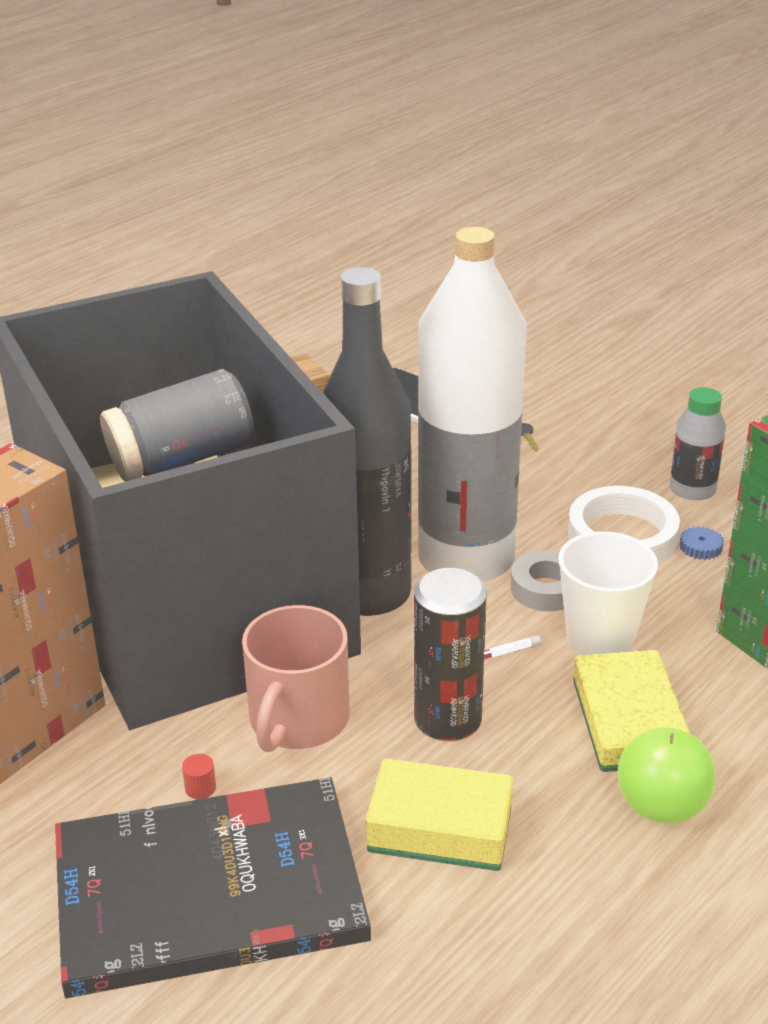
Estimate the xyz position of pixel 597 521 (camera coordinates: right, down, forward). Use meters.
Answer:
(0.200, 0.009, 1.327)

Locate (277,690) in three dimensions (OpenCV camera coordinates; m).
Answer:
(-0.078, 0.131, 1.043)

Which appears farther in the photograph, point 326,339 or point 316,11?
point 316,11

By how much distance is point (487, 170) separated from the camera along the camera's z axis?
2034 mm

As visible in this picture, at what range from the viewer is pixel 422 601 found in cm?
102.3

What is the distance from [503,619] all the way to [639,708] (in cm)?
17.1

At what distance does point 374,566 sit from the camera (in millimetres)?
1187

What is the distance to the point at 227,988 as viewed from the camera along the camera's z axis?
35.90 inches

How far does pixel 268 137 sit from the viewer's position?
215.1cm

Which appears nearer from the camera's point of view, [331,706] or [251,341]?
[331,706]

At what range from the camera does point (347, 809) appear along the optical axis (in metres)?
1.036

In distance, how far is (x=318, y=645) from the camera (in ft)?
3.684

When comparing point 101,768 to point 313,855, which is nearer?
point 313,855

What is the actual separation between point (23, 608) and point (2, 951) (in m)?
0.234

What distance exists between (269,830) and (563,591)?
315 mm

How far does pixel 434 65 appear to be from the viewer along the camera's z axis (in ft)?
7.941

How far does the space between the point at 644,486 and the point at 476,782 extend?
1.516ft
